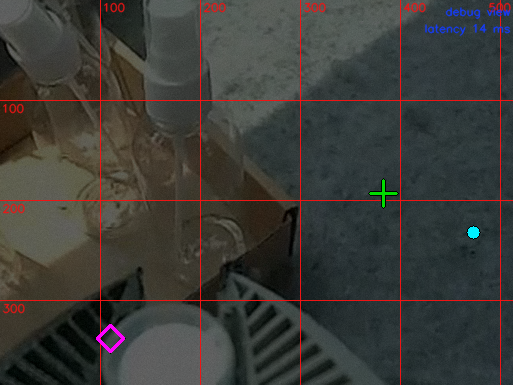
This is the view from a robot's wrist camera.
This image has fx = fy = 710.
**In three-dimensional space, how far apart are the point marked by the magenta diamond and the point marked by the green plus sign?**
Roughly 246 mm in a straight line.

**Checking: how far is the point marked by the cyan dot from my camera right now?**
Looks like 332 mm.

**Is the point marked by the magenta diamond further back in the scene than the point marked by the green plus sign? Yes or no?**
No.

